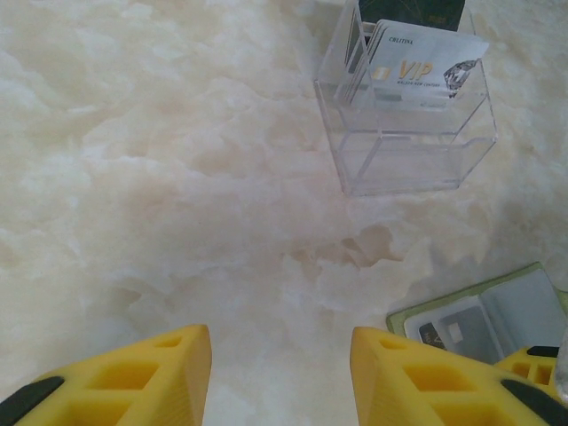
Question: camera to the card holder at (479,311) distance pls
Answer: ~23.8 cm

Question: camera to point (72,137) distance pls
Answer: ~18.7 cm

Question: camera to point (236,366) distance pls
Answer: ~17.6 cm

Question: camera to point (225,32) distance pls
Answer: ~24.9 cm

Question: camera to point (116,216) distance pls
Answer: ~18.1 cm

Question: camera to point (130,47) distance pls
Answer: ~21.8 cm

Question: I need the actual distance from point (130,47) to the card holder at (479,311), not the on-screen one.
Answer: ~28.9 cm

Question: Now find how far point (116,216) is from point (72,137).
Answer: ~5.2 cm

